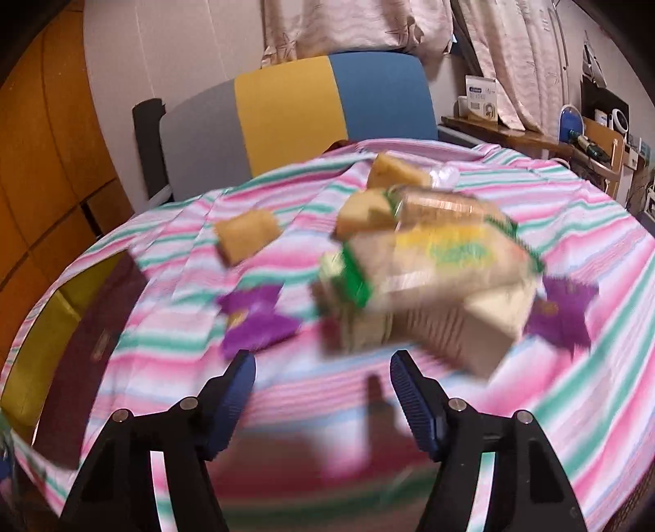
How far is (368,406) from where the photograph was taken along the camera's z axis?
0.13 m

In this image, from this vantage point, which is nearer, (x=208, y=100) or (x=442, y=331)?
(x=442, y=331)

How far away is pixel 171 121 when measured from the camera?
0.75 m

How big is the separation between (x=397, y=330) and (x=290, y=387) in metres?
0.08

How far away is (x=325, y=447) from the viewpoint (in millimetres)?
113

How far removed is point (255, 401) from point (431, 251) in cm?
13.1

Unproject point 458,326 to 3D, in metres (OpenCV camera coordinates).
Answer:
(0.074, 0.022, 0.120)

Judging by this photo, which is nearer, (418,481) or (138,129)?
(418,481)

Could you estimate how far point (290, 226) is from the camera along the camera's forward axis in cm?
27.2

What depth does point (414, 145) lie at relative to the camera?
1.445ft

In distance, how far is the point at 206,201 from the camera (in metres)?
0.42

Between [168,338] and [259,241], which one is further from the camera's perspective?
[259,241]

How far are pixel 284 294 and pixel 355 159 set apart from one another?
300mm

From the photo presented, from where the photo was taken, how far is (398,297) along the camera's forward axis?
104 mm

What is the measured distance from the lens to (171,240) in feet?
1.09

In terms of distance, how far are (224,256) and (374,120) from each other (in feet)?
2.67

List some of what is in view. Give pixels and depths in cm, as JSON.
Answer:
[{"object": "snack packs", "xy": [430, 287], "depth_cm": 10.5}, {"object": "purple packet", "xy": [256, 319], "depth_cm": 15.4}]

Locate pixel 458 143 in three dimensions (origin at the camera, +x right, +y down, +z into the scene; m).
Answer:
(0.484, -0.505, 0.689)
